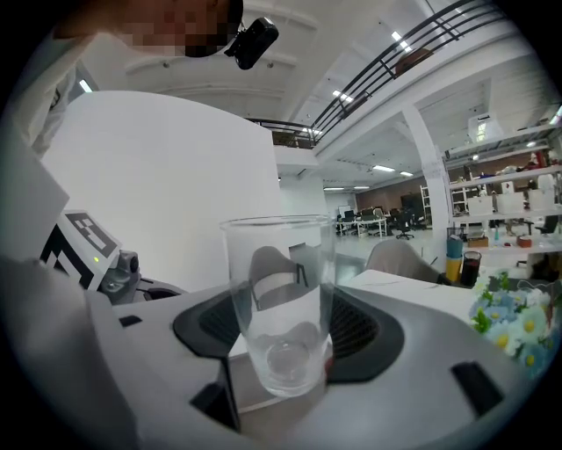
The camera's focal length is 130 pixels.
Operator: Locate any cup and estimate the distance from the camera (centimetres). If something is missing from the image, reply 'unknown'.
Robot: (279,299), 7 cm
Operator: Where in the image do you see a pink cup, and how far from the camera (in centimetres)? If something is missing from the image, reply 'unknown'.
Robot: unknown
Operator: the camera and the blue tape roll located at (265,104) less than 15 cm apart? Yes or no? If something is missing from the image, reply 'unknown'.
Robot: unknown
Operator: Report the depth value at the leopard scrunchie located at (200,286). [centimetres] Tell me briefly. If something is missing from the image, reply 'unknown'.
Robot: unknown
